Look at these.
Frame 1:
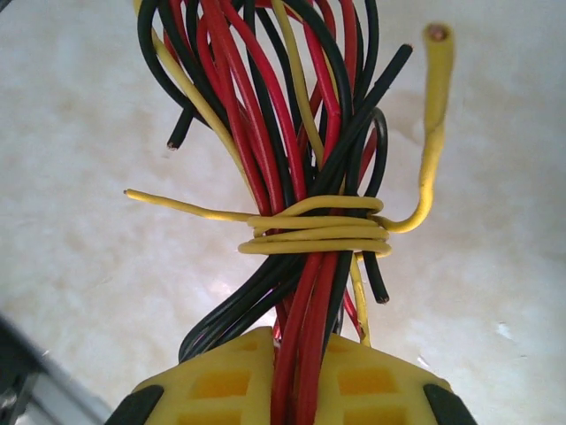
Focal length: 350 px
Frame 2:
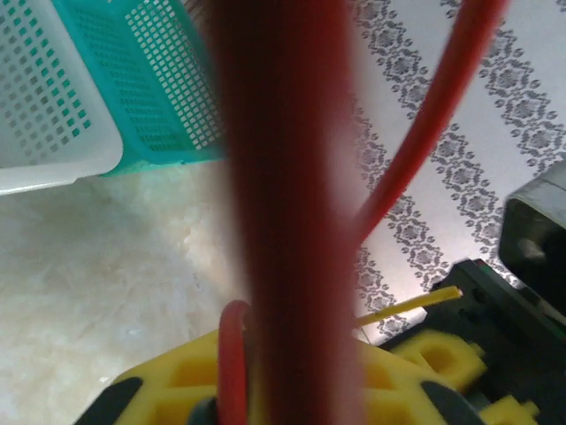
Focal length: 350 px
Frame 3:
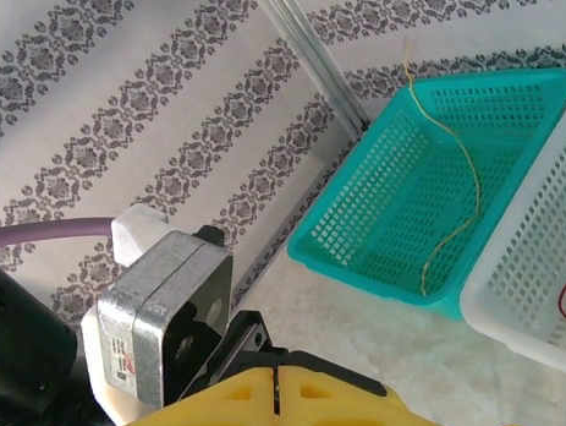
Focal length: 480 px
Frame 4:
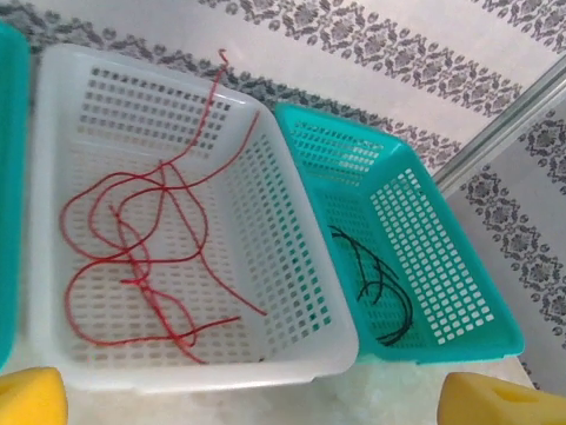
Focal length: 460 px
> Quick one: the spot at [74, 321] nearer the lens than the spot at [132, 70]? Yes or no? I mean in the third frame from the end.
Yes.
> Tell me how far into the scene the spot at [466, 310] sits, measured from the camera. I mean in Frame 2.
5.6 inches.
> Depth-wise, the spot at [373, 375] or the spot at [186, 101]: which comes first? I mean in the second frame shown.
The spot at [373, 375].
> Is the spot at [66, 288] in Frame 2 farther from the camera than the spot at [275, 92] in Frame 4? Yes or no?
No.
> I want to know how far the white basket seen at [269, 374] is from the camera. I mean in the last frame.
13.1 inches.
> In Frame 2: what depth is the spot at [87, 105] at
12.1 inches.
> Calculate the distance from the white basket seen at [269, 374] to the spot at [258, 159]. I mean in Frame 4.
11.1 inches.
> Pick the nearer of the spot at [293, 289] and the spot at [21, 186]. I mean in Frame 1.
The spot at [293, 289].
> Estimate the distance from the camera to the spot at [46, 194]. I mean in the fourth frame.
13.0 inches.
